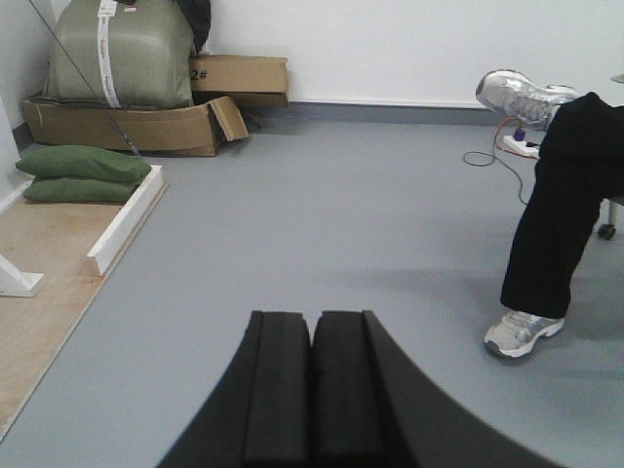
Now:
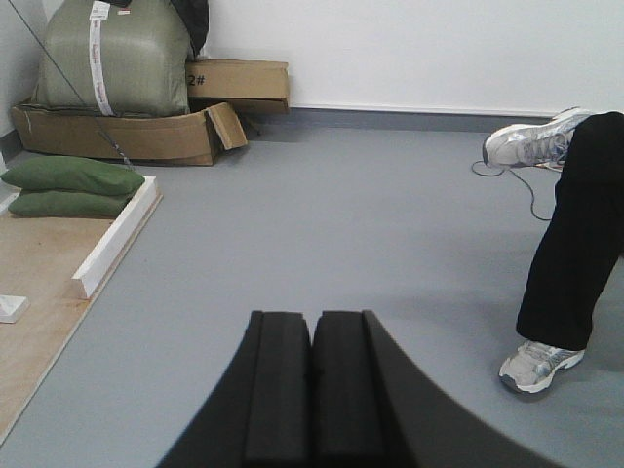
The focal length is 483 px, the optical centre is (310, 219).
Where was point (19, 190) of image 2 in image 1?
[32, 178]
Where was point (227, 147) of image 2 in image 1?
[229, 139]
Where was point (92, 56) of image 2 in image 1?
[100, 51]
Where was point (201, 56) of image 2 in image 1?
[203, 52]
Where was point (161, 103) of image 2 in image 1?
[166, 96]
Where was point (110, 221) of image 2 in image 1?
[119, 207]
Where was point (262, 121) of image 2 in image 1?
[262, 114]
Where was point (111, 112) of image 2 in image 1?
[118, 105]
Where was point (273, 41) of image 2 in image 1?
[273, 37]
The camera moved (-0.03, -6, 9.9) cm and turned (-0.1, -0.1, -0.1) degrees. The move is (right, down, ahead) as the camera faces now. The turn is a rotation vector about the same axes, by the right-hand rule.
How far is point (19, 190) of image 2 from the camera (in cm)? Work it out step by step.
Match in image 1: (32, 178)
Lens distortion: small
With the camera's turn undone = (32, 178) rotated by (0.1, 0.1, 0.1) degrees = (33, 177)
Shift in x = 33 - 19 = 14 px
Pixels from centre = 33 - 310 = -277 px
Depth = (focal length * move right - pixels from centre * move ahead) / shift = (483 * (-0.03) - (-277) * 9.9) / 14 = (-14.49 - (-2742.3)) / 14 = 2727.81 / 14 = 194.8 cm
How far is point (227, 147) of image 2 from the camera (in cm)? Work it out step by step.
Match in image 1: (229, 139)
Lens distortion: small
With the camera's turn undone = (229, 139) rotated by (0.1, 0.1, 0.1) degrees = (230, 138)
Shift in y = 138 - 147 = -9 px, too small to triangulate
Depth by eye ~ 222.4 cm
